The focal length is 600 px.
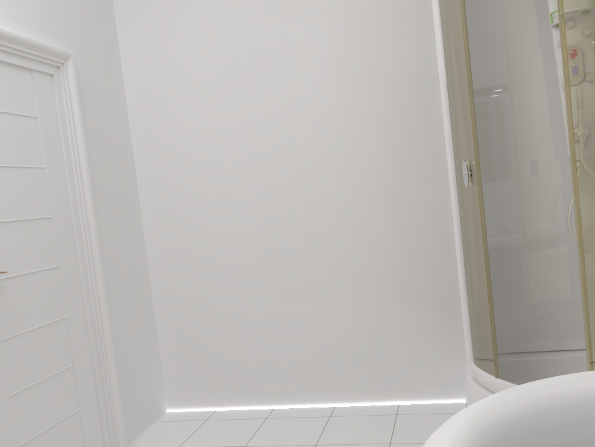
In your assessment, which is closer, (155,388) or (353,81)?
(353,81)

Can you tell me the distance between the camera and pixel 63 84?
2.73m

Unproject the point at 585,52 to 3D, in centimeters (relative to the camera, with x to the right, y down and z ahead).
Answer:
(93, -55, 193)

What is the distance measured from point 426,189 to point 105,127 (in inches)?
64.1

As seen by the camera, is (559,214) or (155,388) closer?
(559,214)

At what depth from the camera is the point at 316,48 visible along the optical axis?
303 centimetres

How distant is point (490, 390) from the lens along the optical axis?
2396 mm

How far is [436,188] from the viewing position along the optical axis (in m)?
2.93

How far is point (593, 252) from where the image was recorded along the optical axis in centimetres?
197

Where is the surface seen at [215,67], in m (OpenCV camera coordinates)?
(-0.42, -0.81, 3.16)

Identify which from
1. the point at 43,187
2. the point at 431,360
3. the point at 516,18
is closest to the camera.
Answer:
the point at 43,187

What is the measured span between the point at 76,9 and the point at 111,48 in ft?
1.01

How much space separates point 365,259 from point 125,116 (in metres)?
1.49

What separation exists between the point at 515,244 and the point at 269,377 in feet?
4.72

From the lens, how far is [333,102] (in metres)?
3.03

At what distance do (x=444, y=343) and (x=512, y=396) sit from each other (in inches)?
71.3

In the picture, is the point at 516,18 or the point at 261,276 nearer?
the point at 516,18

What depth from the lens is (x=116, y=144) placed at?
10.3 feet

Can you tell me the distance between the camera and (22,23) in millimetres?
2547

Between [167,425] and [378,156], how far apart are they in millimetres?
1767

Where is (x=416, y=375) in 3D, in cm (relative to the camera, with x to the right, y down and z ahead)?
(60, 77, 302)

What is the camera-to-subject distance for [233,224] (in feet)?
10.5

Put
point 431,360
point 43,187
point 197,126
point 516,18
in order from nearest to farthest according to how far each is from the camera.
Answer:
1. point 43,187
2. point 516,18
3. point 431,360
4. point 197,126
